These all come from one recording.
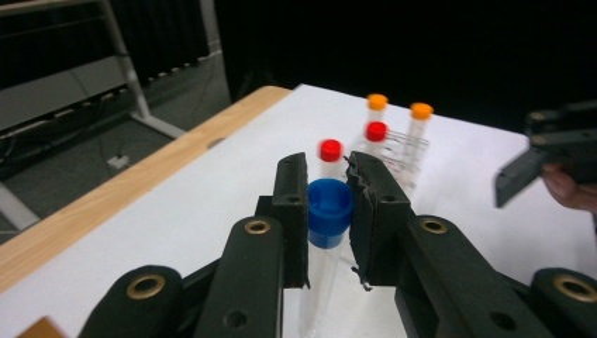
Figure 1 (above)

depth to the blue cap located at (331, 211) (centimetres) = 9.2
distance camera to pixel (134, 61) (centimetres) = 208.9
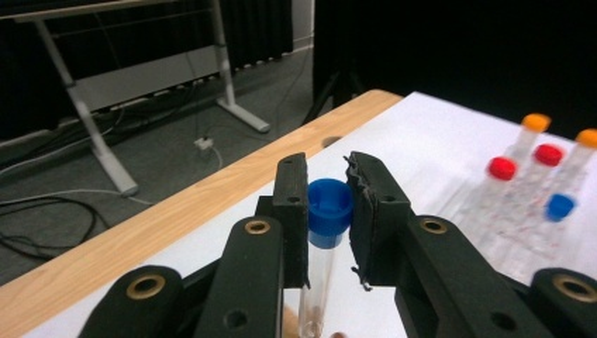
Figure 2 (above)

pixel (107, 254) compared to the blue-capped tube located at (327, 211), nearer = blue-capped tube located at (327, 211)
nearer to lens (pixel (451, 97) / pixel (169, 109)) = pixel (451, 97)
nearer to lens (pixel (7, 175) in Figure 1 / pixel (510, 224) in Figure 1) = pixel (510, 224) in Figure 1
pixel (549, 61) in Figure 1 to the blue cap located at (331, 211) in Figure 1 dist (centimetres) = 92.9
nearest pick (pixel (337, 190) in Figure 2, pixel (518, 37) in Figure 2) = pixel (337, 190) in Figure 2
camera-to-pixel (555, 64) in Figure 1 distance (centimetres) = 73.8
